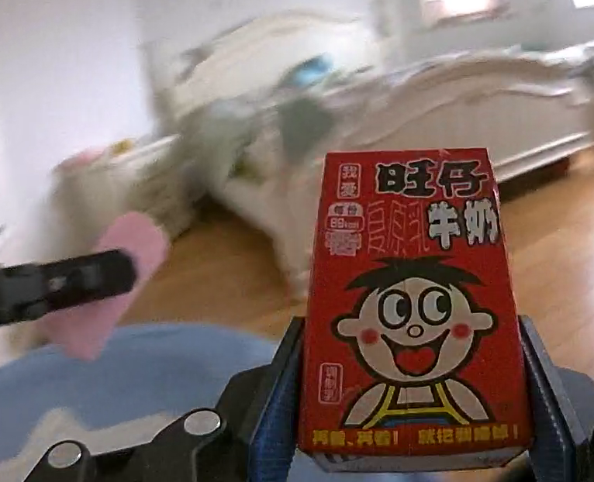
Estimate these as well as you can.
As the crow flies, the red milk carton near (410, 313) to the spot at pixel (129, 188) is 270.2 cm.
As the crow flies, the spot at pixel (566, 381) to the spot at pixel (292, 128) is 155.1 cm.
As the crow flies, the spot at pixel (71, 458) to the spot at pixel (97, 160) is 278.2 cm.
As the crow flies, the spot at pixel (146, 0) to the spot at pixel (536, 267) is 315.6 cm.
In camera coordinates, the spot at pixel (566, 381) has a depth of 8.3 cm.
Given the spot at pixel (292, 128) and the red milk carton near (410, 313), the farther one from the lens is the spot at pixel (292, 128).
